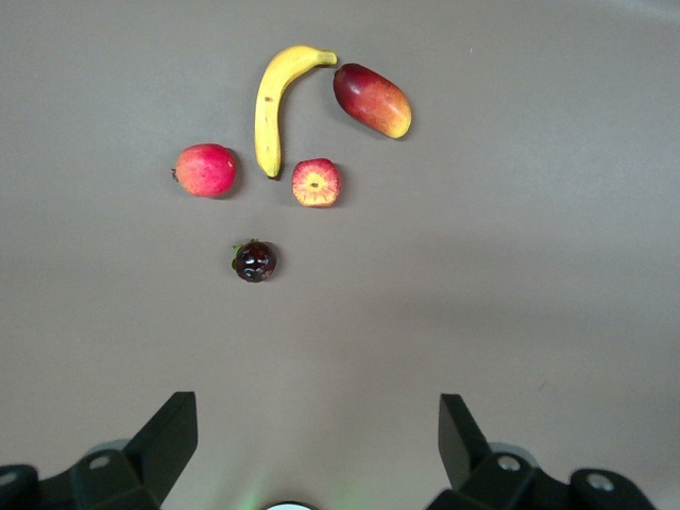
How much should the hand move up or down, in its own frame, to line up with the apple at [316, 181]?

132 millimeters up

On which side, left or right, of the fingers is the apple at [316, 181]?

Left

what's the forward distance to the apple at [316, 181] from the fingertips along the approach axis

399 millimeters

